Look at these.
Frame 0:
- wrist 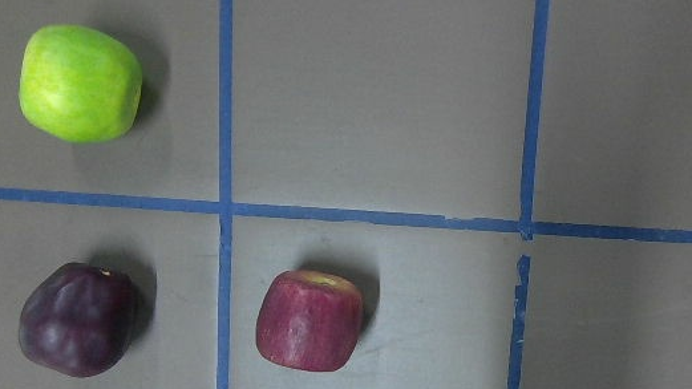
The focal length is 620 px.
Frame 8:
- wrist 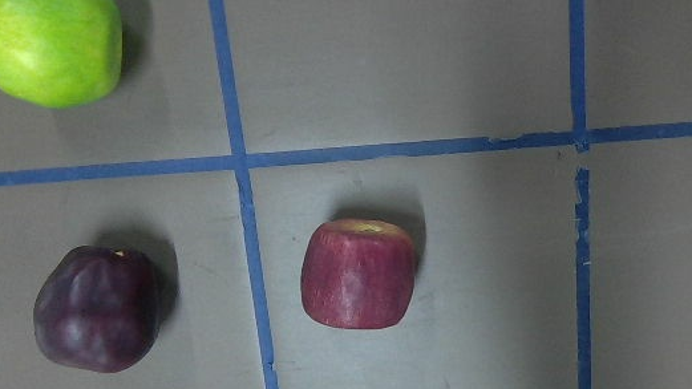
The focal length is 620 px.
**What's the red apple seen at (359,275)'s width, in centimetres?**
7.4

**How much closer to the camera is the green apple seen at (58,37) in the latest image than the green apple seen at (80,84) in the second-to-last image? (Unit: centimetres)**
6.6

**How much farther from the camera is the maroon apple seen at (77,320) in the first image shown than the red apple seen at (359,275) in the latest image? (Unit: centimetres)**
7.0

